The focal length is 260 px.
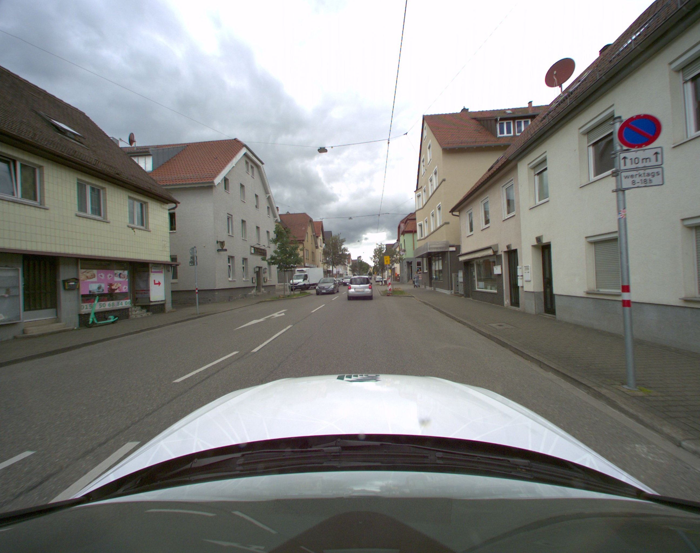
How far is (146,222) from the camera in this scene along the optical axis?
12.6m

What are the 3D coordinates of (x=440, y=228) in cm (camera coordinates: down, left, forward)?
(-343, -641, 1962)

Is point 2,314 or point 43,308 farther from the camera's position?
point 43,308

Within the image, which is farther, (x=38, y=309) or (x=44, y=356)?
(x=38, y=309)

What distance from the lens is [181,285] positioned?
17.7 m

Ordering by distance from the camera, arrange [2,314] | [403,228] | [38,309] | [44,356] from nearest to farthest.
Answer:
[44,356] < [2,314] < [38,309] < [403,228]

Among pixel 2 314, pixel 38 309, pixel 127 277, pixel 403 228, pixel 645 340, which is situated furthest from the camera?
pixel 403 228

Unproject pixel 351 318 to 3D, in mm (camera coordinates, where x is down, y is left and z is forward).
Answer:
(1512, 126, 9224)

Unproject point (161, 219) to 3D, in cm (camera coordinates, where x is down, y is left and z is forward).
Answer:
(-283, 994, 1348)

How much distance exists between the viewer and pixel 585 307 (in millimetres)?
6296

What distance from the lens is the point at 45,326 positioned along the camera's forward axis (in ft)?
27.4

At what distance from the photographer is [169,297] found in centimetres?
1377

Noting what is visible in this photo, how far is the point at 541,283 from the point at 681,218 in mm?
4168

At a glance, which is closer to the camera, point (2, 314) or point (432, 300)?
point (2, 314)

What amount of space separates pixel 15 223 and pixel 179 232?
10158 mm

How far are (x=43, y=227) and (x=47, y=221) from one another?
25 cm

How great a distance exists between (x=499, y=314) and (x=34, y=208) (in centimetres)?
1520

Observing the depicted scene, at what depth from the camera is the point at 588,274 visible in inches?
245

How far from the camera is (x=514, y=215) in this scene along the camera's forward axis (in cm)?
945

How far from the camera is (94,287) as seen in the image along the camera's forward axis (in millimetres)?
9991

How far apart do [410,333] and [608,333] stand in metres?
4.10

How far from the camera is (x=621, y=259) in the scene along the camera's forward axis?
529cm

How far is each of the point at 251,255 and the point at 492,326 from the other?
67.9 ft
